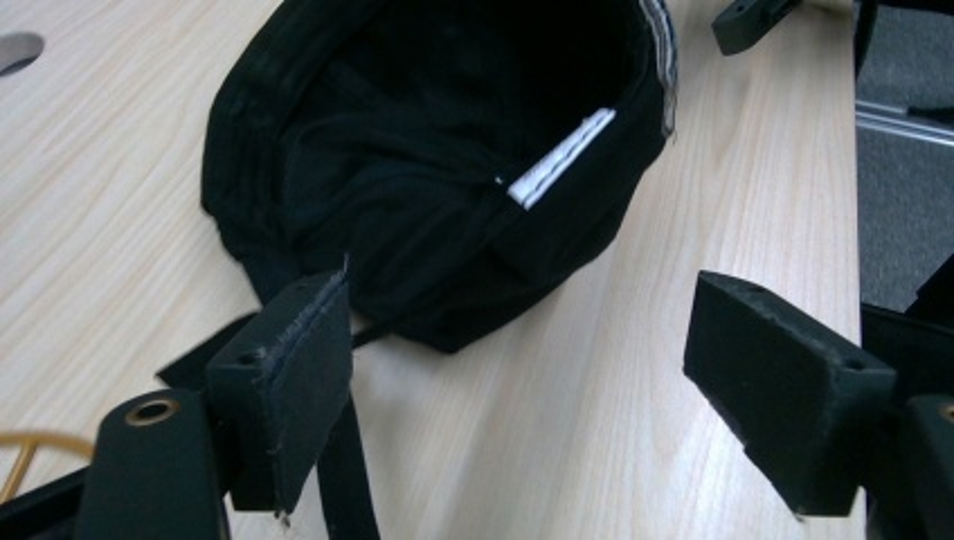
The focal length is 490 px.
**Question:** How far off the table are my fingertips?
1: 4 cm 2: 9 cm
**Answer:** 2

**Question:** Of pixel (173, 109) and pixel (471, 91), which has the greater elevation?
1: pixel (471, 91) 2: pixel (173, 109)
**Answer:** 1

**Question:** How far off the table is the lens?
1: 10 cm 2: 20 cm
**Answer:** 2

